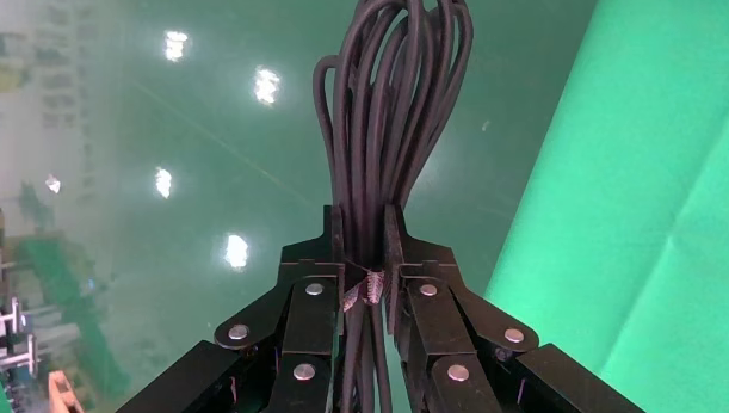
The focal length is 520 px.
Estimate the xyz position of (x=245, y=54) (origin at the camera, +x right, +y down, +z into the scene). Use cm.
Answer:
(-16.1, -20.4, 69.0)

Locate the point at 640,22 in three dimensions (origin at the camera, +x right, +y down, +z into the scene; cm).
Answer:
(19.1, -12.8, 37.2)

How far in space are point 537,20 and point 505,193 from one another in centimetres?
14.1

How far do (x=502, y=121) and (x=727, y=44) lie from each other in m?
0.157

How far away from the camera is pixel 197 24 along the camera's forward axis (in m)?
0.753

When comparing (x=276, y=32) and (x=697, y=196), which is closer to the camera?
(x=697, y=196)

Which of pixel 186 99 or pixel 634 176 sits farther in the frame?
pixel 186 99

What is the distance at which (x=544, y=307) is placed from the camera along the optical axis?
433mm

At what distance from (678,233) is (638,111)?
8.9cm

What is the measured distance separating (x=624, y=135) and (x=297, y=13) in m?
0.394

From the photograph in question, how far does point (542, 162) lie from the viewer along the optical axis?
42.6 cm

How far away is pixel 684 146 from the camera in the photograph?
0.360 meters

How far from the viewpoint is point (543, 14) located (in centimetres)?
41.5

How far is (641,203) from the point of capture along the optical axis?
37.8cm

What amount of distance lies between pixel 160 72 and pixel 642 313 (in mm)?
779

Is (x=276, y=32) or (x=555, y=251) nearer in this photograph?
(x=555, y=251)

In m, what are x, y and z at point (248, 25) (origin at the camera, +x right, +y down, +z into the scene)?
(-0.153, -0.238, 0.677)

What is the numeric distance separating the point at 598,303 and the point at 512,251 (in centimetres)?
7.9

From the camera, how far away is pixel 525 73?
428 millimetres

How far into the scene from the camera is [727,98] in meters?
0.342

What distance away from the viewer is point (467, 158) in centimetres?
47.2
